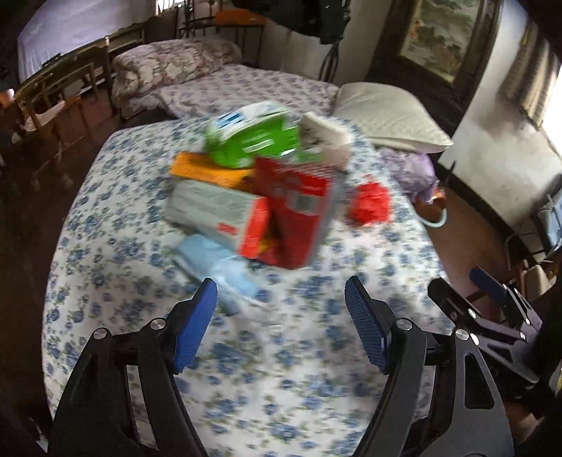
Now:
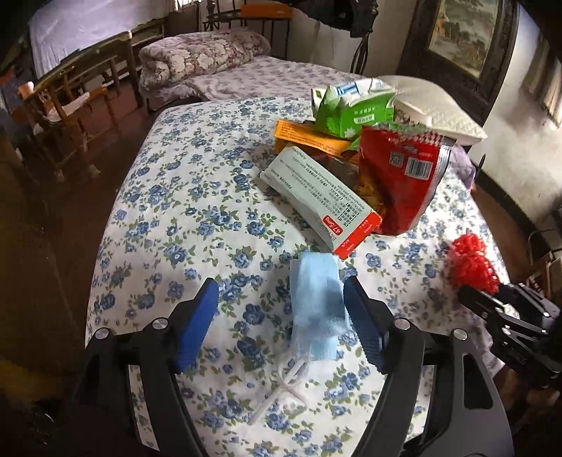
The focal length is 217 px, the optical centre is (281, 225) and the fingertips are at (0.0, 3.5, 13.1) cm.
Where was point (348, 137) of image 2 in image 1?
[246, 166]
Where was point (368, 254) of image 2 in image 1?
[257, 288]
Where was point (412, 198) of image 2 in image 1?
[300, 233]
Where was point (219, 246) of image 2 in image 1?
[127, 274]
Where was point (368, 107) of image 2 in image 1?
[260, 134]
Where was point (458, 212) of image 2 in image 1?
[391, 235]
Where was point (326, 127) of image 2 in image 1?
[215, 161]
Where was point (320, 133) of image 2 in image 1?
[215, 164]
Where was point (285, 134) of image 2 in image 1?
[180, 169]
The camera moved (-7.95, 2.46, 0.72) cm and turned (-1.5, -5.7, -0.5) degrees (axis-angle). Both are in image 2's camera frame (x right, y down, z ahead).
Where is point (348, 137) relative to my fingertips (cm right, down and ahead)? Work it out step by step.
Same point in image 1: (246, 166)
Lens distortion: too large to triangulate
Depth ≈ 19.0 cm
Right of the camera ≈ 6.5 cm
Down from the camera ≈ -8.5 cm
From the fingertips = (right, down, depth) - fingertips = (6.5, -8.5, 19.0) - (0.0, 3.5, 13.1) = (6.5, -12.0, 5.9) cm
Would closing now pinch that exact spot? no
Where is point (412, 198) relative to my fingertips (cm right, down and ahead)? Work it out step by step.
Same point in image 1: (300, 233)
Lens distortion: too large to triangulate
Depth ≈ 14.8 cm
Right of the camera ≈ 10.3 cm
Down from the camera ≈ -2.1 cm
From the fingertips = (right, down, depth) - fingertips = (10.3, -2.1, 14.8) - (0.0, 3.5, 13.1) = (10.3, -5.6, 1.7) cm
Would closing now pinch that exact spot? no
